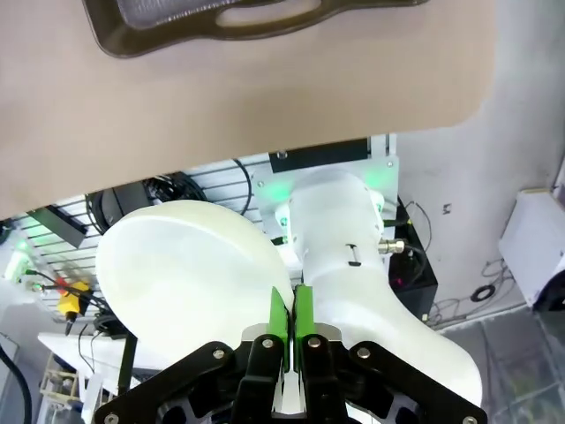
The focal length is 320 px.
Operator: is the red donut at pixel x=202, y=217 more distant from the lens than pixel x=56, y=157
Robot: no red donut in view
